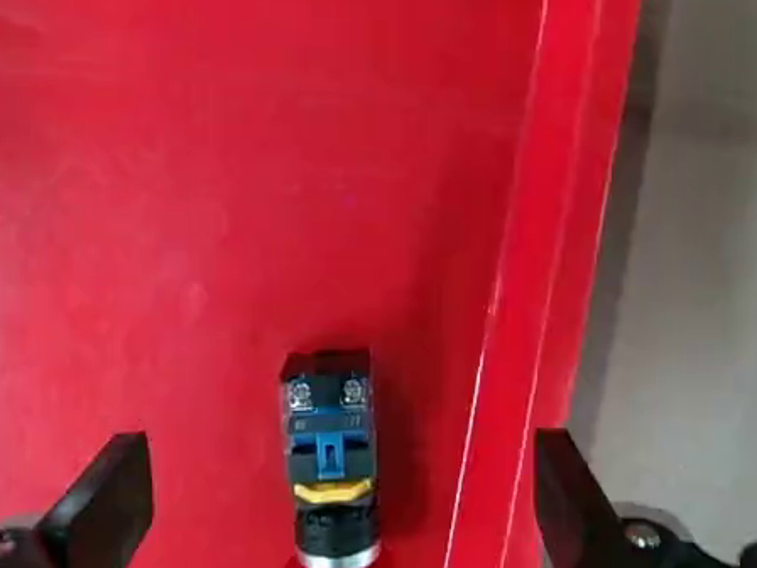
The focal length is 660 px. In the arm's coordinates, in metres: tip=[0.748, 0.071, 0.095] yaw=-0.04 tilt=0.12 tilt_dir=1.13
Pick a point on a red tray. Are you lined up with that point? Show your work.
Red tray: pixel (585, 137)
Going straight down, the gripper lands at: (350, 378)
Error right in the picture ≈ 0.076 m
Error up in the picture ≈ 0.076 m
Picture right, in the arm's axes = (cos(yaw), sin(yaw)) = (cos(-0.04), sin(-0.04)) = (0.999, -0.040)
Picture up, in the arm's axes = (-sin(yaw), cos(yaw)) = (0.040, 0.999)
Move = error right · picture right + error up · picture up = 0.076 · (0.999, -0.040) + 0.076 · (0.040, 0.999) = (0.079, 0.073) m
Target = tip + move = (0.748, 0.071) + (0.079, 0.073) = (0.827, 0.144) m
Distance to move = √(0.079² + 0.073²) = 0.108 m
Lined up (within 0.02 m)? 0.108 ≥ 0.02, so no
